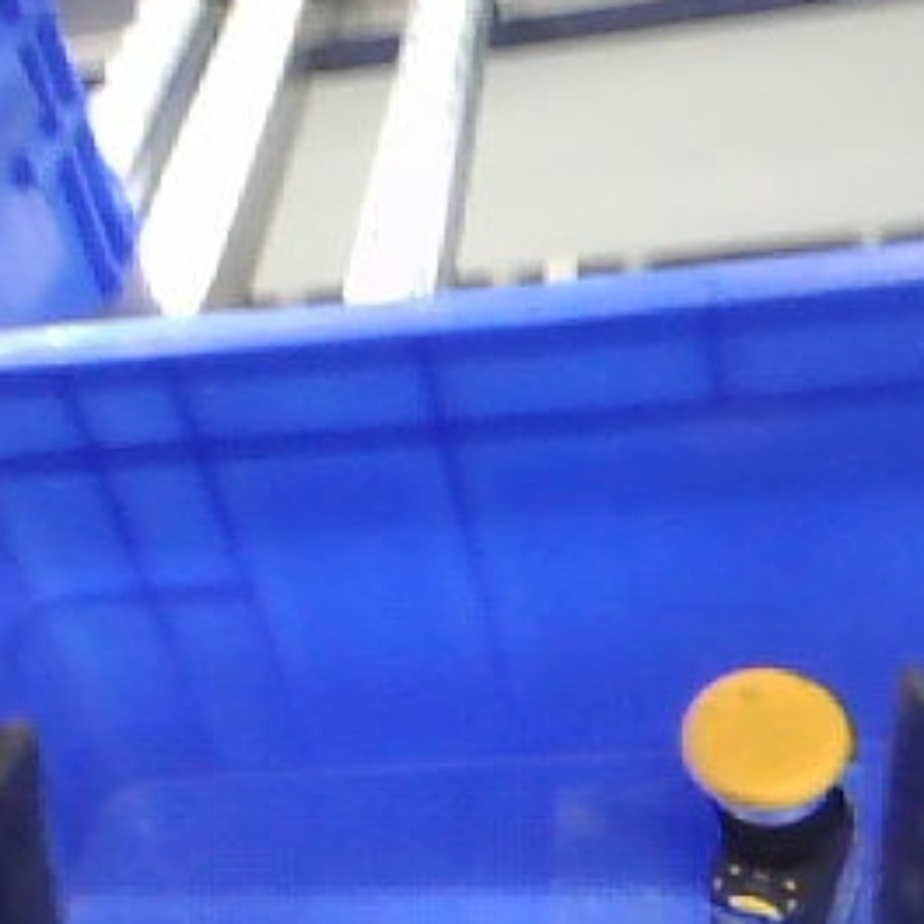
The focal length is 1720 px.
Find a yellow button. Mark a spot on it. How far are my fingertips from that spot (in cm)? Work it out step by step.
Where the fingertips would meet: at (471, 832), depth: about 11.7 cm
Yellow button: at (768, 740), depth: about 39.9 cm
Ahead = object depth - fingertip depth = 39.9 - 11.7 = 28.2 cm
Right of the fingertips: about 7.6 cm
Down from the fingertips: about 5.6 cm
Total distance = sqrt(ahead^2 + right^2 + down^2) = sqrt(28.2^2 + 7.6^2 + 5.6^2) = 29.7 cm
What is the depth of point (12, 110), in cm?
65.0
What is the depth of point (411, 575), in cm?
46.1
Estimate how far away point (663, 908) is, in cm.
46.1
